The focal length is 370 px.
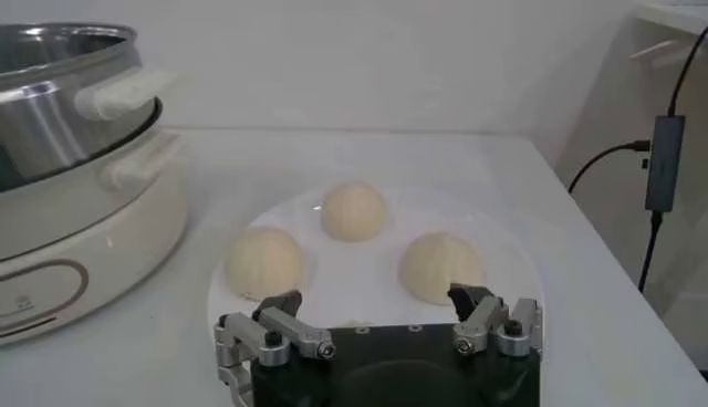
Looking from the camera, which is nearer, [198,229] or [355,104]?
[198,229]

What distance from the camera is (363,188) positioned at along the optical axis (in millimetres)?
436

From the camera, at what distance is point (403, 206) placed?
0.487 m

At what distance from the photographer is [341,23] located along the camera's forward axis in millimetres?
590

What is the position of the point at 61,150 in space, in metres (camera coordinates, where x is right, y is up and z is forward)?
(-0.232, 0.047, 0.283)

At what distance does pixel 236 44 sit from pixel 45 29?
10.77 inches

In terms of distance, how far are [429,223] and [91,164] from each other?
1.154ft

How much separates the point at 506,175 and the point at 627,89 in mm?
260

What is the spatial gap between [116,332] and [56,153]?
0.542 feet

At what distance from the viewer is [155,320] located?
1.121ft

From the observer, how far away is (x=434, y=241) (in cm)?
37.0

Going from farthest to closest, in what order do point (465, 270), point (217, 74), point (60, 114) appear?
1. point (217, 74)
2. point (465, 270)
3. point (60, 114)

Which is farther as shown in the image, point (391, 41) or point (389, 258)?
point (391, 41)

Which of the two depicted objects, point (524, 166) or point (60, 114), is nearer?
point (60, 114)

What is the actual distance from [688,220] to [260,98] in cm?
72.5

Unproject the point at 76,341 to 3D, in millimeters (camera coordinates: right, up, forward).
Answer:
(-252, -118, 325)

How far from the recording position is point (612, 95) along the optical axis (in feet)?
1.970

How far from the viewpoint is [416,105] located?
657mm

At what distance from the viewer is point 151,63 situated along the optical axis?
2.143ft

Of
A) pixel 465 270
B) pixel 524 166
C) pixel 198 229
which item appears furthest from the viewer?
pixel 524 166

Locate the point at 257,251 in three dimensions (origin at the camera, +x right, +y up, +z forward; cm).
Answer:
(-9.9, -4.1, 36.3)

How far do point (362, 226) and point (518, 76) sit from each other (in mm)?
399

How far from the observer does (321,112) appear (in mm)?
685
